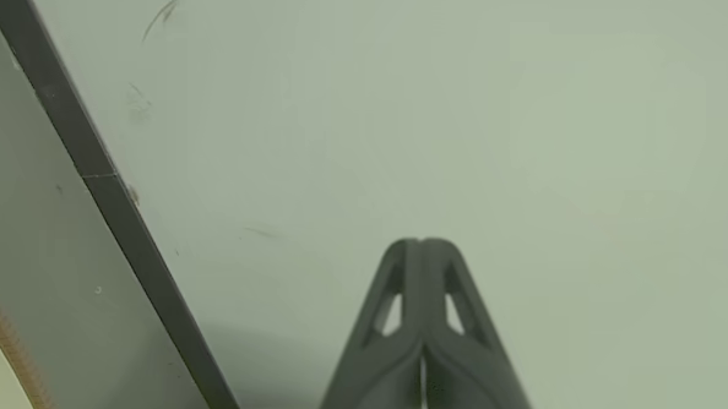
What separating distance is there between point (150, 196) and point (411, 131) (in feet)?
1.023

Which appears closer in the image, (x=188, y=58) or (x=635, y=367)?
(x=188, y=58)

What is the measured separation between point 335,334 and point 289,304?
0.229 ft

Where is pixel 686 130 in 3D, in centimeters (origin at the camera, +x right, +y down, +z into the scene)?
(29.8, -6.7, 52.5)

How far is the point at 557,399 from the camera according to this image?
75.9 centimetres

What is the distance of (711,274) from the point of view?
60.3 cm

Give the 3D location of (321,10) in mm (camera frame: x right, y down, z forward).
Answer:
(-38, -174, 538)

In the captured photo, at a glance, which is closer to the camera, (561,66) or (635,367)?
(561,66)

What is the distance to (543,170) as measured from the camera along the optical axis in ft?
1.914

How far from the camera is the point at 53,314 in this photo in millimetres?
649

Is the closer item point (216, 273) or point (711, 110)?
point (711, 110)

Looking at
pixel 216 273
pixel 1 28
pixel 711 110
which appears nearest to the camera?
pixel 711 110

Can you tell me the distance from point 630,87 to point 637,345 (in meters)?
0.329

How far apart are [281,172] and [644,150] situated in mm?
366

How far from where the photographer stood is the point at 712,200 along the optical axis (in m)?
0.557

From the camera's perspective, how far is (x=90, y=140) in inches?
26.24

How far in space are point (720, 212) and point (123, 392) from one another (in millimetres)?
687

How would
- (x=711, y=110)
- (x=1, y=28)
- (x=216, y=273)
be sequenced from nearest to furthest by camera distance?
(x=711, y=110) < (x=1, y=28) < (x=216, y=273)

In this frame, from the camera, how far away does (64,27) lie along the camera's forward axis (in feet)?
1.968

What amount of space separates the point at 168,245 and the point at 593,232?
0.486 m

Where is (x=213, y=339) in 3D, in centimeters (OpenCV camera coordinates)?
(-19.4, 17.8, 82.2)

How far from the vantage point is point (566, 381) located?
0.739 meters

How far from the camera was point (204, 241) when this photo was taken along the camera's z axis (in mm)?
723
